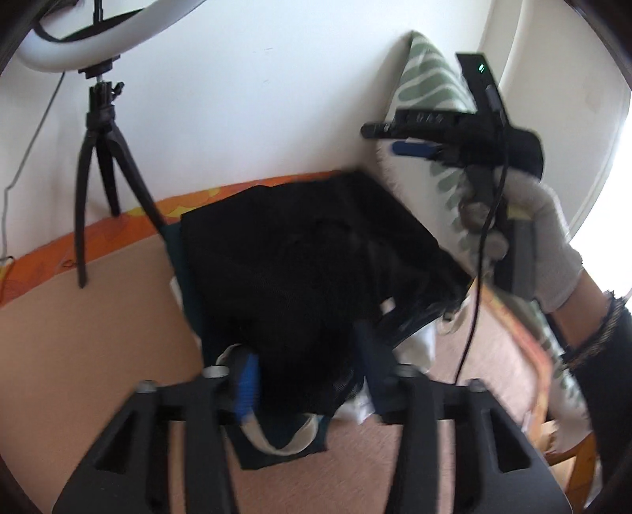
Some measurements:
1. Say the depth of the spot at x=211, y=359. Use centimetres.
10
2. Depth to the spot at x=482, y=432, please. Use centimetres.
4
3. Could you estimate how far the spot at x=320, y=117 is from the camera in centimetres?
48
